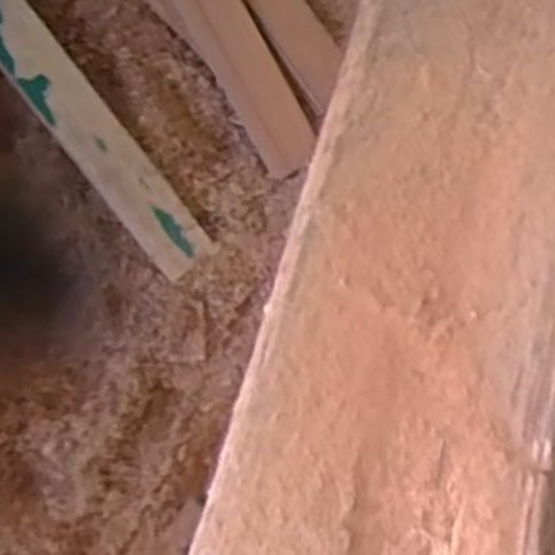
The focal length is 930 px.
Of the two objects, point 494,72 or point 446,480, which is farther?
point 494,72

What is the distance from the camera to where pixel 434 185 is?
60.7 centimetres

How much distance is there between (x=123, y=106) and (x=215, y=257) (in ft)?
0.752

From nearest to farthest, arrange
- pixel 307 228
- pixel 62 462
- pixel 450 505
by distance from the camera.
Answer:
pixel 450 505 → pixel 307 228 → pixel 62 462

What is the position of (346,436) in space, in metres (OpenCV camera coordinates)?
(0.042, 0.097, 0.571)

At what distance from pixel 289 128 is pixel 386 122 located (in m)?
0.597

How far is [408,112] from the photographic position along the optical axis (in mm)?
630

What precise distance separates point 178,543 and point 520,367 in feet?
2.320

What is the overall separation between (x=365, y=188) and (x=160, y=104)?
2.110ft

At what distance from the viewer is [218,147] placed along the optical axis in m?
1.234

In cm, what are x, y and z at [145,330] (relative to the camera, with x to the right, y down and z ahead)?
(-16.5, 6.5, 117.7)

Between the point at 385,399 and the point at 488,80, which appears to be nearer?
the point at 385,399

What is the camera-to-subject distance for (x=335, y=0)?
1.228 m

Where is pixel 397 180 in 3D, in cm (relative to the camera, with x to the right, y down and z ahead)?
(8.0, -6.5, 61.2)

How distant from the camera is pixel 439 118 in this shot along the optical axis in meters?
0.626

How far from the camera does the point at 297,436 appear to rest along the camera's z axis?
57.2cm

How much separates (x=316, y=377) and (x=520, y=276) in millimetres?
145

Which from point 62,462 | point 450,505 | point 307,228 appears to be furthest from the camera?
point 62,462

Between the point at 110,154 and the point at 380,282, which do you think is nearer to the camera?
the point at 380,282

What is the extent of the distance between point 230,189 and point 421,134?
0.614 m

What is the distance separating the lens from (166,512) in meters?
1.168

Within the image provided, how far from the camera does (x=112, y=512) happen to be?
1.155 meters

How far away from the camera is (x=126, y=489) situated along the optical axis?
45.76 inches
